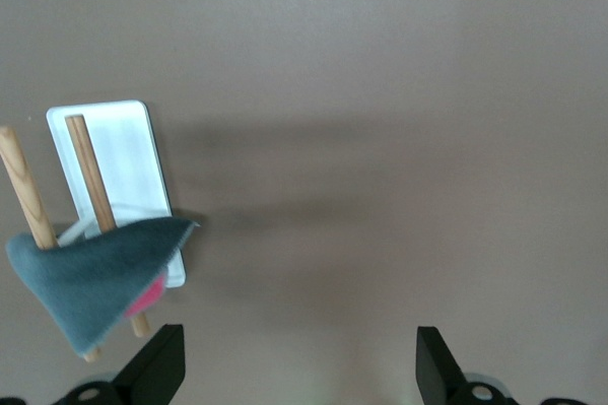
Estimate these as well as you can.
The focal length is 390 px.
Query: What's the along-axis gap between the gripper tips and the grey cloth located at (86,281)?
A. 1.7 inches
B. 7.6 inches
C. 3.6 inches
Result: B.
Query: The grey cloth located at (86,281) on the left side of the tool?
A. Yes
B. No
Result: A.
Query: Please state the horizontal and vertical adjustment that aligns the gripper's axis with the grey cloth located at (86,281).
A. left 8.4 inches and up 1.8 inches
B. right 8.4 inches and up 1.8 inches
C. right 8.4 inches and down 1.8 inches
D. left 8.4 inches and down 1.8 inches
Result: D.
